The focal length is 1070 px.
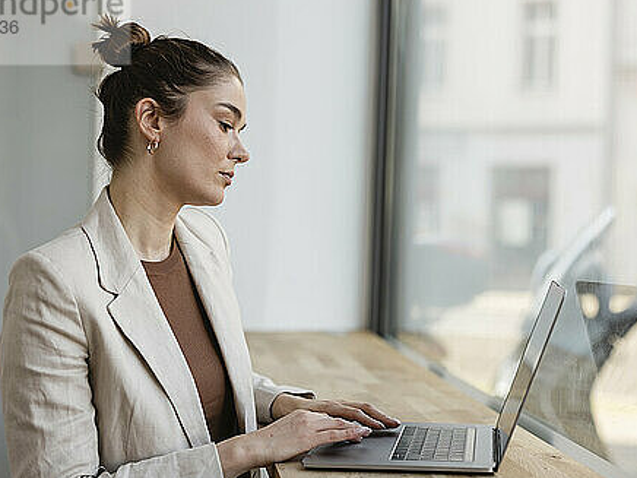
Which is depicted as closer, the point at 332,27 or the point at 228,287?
the point at 228,287

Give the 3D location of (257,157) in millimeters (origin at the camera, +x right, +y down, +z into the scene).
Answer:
(-168, -227, 2970)

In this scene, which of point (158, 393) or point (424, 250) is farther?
point (424, 250)

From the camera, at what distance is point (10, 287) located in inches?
57.9

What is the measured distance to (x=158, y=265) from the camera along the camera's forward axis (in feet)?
5.60

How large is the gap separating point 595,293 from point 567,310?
12 centimetres

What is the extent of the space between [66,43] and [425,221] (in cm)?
100

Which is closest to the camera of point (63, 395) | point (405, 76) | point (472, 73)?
point (63, 395)

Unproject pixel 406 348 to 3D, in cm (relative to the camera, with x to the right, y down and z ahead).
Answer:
(24, 29, 284)

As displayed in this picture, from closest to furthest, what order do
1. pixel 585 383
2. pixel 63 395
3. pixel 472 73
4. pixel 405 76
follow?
pixel 63 395 < pixel 585 383 < pixel 472 73 < pixel 405 76

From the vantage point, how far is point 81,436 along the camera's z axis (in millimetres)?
1428

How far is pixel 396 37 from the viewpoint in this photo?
118 inches

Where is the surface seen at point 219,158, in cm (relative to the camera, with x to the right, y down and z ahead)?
(-16, -13, 172)

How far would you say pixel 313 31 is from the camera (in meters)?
3.01

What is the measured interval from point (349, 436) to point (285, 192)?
1562 mm

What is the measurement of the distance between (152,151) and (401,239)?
139 cm

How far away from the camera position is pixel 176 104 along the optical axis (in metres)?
1.69

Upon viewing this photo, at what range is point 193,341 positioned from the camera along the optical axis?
5.55 ft

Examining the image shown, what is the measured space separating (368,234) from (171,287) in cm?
143

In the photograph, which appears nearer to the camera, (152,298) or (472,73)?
(152,298)

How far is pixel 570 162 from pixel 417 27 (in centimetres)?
102

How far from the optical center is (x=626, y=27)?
1.67 m

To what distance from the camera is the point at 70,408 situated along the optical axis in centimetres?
142
